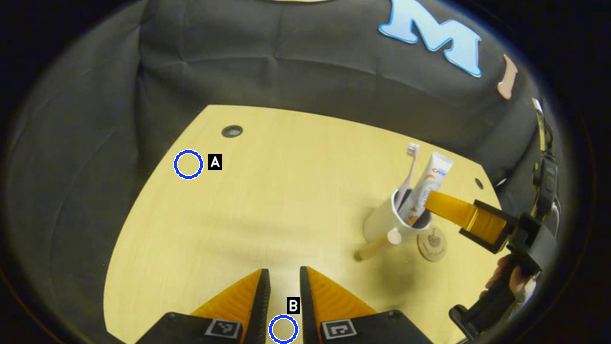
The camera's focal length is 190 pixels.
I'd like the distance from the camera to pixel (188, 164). 39.7 cm
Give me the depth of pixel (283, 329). 18.8 cm
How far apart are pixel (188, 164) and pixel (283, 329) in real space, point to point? 45.0 cm
